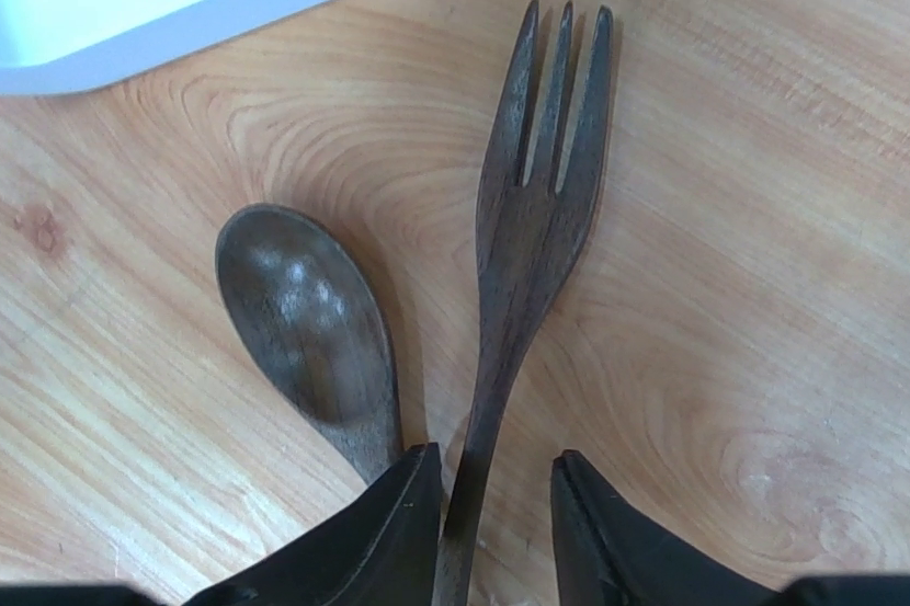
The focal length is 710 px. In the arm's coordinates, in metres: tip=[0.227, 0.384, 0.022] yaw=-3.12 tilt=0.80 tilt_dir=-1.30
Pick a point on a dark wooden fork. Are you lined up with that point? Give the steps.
Dark wooden fork: at (531, 207)
Where the gripper would land, going straight down: (503, 460)
Offset right in the image ≈ 0.008 m
Offset up in the image ≈ 0.053 m
Image right, in the arm's axes = (cos(yaw), sin(yaw)) = (cos(-3.12), sin(-3.12)) = (-1.000, -0.022)
Image up, in the arm's axes = (-sin(yaw), cos(yaw)) = (0.022, -1.000)
Move = offset right × image right + offset up × image up = 0.008 × (-1.000, -0.022) + 0.053 × (0.022, -1.000) = (-0.007, -0.053) m
Target = tip + move = (0.227, 0.384) + (-0.007, -0.053) = (0.220, 0.331) m
Length of the move = √((-0.007)² + (-0.053)²) = 0.053 m
Lined up (within 0.02 m)? 0.053 ≥ 0.02, so no
